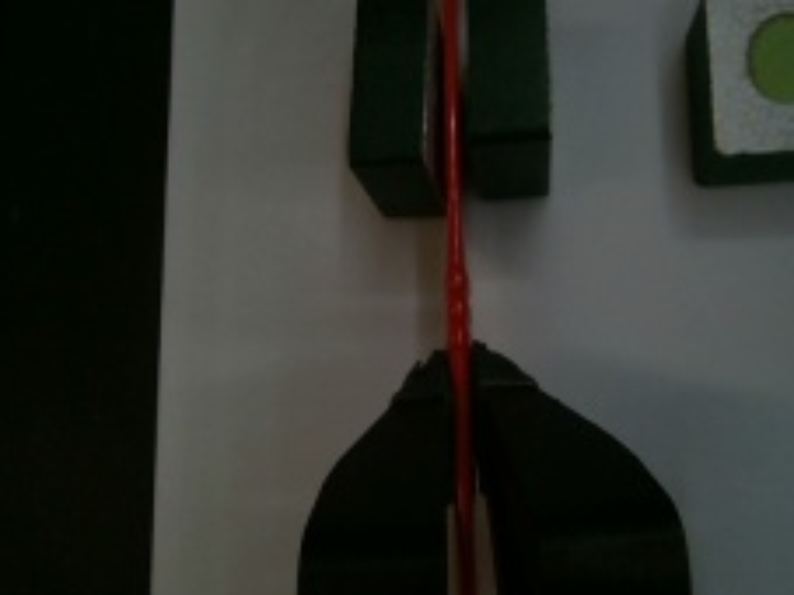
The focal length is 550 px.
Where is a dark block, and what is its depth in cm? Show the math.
Location: (508, 106)
Edge pixels: (470, 80), (547, 80)
Size in pixels = 547 - 470 = 77 px
Physical size: about 1.7 cm
Depth = focal length * physical size / size in pixels = 550 * 1.7 / 77 = 12.1 cm
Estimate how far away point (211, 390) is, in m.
0.161
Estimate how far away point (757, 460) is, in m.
0.134
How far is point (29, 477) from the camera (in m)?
0.167
